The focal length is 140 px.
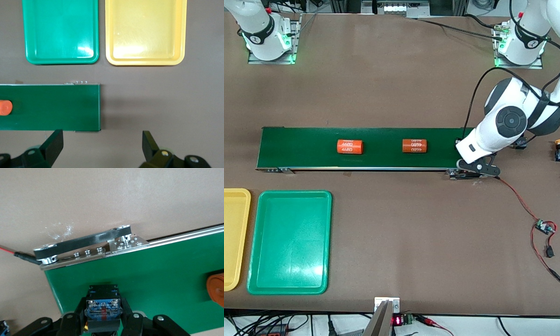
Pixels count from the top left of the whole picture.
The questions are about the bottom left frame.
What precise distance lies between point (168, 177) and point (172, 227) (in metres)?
0.078

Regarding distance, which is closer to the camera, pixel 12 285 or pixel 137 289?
pixel 137 289

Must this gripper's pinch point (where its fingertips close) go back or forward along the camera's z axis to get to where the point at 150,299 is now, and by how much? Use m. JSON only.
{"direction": "forward", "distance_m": 0.019}

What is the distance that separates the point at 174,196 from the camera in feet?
0.702

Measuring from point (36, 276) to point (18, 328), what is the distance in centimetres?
11.9

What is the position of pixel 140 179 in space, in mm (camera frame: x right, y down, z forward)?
(41, -112, 204)

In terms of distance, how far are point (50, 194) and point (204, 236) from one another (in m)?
0.218

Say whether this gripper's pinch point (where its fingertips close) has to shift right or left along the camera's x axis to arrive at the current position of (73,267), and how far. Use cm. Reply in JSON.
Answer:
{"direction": "left", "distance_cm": 3.8}

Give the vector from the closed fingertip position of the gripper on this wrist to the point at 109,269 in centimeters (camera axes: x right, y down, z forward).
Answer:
(0.6, -4.2, 0.5)

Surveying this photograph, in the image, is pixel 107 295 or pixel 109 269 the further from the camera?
pixel 109 269

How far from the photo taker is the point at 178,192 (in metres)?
0.213

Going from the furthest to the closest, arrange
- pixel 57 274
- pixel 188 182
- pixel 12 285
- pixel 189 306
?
pixel 12 285 > pixel 188 182 > pixel 189 306 > pixel 57 274

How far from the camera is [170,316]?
0.192 m

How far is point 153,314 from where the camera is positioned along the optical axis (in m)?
0.189

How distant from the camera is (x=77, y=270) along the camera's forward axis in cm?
16.6

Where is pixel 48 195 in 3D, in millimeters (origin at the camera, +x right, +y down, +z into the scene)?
(-96, -86, 200)

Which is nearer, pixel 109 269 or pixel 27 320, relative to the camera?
pixel 109 269

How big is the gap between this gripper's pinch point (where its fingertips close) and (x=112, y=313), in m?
0.035

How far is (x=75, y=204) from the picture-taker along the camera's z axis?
0.207 m

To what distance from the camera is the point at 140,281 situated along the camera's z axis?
175 millimetres

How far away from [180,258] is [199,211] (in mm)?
111

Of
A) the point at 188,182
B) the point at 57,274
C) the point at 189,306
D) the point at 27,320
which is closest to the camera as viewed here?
the point at 57,274

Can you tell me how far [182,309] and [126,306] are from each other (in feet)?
0.343

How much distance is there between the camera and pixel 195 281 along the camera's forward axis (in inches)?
7.08

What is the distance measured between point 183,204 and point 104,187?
0.429ft

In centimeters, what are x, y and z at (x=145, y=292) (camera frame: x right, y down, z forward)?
(4.3, 5.3, 18.0)

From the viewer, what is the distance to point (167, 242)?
16.5 centimetres
